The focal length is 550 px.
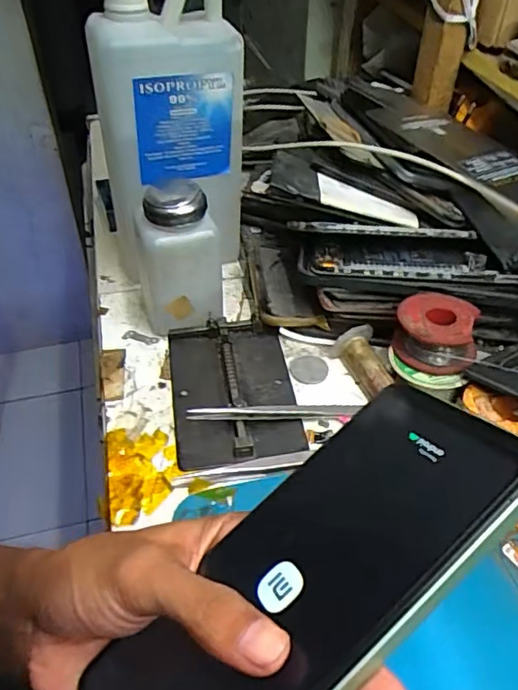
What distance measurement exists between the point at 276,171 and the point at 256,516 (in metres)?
0.286

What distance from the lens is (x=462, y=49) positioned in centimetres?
44.2

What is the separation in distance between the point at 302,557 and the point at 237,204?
12.76 inches

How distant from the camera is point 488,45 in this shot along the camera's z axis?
0.431 m

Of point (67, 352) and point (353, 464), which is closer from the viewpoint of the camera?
point (353, 464)

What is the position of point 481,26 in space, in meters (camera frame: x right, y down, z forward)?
(0.172, -0.245, 0.426)

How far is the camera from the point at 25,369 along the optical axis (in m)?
1.701

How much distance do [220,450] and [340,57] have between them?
2.045ft

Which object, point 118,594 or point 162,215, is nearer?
point 118,594

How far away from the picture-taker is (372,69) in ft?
1.965

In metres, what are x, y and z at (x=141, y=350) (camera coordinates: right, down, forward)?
(-0.085, 0.004, 0.401)

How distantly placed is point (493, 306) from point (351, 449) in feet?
0.719

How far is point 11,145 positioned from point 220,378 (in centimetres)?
121.1

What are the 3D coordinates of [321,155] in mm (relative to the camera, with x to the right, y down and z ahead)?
(49, -149, 434)

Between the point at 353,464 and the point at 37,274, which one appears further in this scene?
the point at 37,274

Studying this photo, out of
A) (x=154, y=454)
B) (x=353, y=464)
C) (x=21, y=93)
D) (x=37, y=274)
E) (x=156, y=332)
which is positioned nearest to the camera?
(x=353, y=464)

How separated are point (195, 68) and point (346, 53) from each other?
1.479 ft

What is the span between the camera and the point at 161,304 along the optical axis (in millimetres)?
391

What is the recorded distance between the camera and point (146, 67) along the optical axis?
35.7cm

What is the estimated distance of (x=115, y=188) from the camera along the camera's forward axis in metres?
0.471

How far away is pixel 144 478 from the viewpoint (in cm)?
32.5

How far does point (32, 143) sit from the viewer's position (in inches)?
52.41

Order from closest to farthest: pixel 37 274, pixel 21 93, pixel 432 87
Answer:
pixel 432 87, pixel 21 93, pixel 37 274
